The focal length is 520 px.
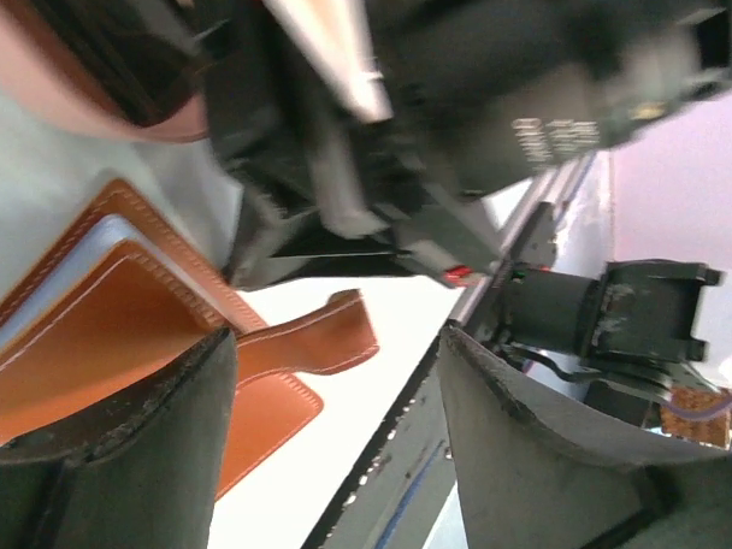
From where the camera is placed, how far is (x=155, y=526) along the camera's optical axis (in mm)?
83

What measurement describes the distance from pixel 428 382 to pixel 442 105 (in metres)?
0.27

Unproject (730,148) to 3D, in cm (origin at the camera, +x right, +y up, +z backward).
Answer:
(38.9, 13.5, -56.9)

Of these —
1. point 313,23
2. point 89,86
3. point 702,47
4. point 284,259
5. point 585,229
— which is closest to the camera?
point 313,23

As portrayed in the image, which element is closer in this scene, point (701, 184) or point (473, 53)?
point (473, 53)

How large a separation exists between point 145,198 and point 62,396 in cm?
6.8

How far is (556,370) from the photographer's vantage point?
39.6cm

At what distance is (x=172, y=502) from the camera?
91mm

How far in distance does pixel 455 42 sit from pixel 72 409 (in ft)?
0.44

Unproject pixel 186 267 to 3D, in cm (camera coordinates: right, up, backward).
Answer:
(-6.5, 0.2, -18.2)

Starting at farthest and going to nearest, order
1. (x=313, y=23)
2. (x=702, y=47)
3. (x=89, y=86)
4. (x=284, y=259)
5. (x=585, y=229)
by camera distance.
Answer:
(x=585, y=229), (x=284, y=259), (x=89, y=86), (x=702, y=47), (x=313, y=23)

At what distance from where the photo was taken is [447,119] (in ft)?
0.35

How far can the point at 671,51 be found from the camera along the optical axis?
0.314 feet

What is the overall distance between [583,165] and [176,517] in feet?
1.79

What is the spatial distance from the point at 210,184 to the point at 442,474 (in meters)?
0.29

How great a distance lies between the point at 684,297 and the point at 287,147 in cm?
32.2

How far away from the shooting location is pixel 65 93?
0.354 feet

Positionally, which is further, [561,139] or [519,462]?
[561,139]

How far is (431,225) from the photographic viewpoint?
0.12 m

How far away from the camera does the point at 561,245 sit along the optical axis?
52.4cm

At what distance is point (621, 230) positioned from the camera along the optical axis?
70.4 cm

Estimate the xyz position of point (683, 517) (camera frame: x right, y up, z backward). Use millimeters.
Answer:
(30, -23, -49)

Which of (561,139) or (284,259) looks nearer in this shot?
(561,139)
